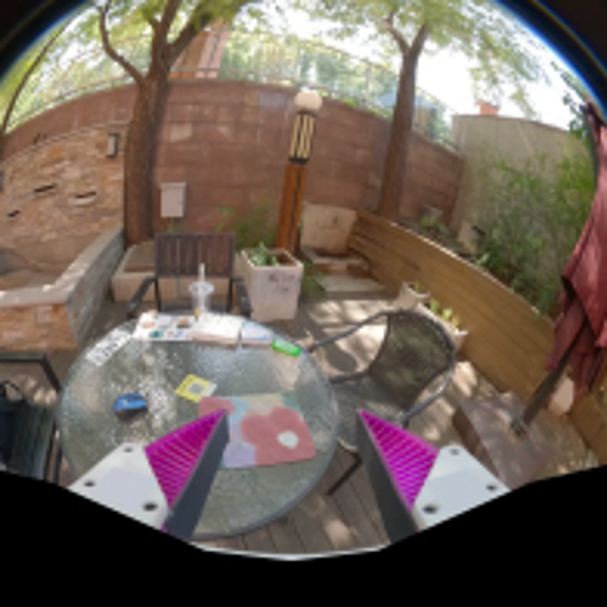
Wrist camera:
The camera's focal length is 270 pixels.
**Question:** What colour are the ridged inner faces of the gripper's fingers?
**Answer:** They are bright magenta.

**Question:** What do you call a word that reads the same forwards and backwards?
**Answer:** A palindrome

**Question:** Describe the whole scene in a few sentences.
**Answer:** A round glass table stands on a wooden deck in a walled patio, with a floral mat, a computer mouse, papers and a clear cup with a straw on it. Chairs are placed around it, and behind it are potted plants, a lamp post, trees and a reddish wall. Part of a gripper is in view at the bottom, and folded dark red fabric hangs on the right.

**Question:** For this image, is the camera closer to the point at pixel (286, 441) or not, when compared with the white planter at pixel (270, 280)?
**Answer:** Yes

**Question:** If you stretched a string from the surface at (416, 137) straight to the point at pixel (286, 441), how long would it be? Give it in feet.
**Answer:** 16.2ft

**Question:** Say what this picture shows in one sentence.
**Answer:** A two-fingered gripper is held over a round glass table on an outdoor patio, with chairs, planters and walls around it.

